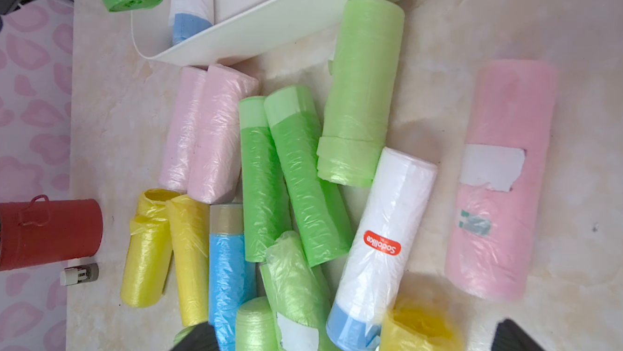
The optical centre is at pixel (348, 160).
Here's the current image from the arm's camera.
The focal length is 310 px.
Query: The red label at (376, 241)'s position minus the fingertip position, in camera axes x right, y down, z forward, units of millimeters: what is it?
Result: (19, 3, 133)
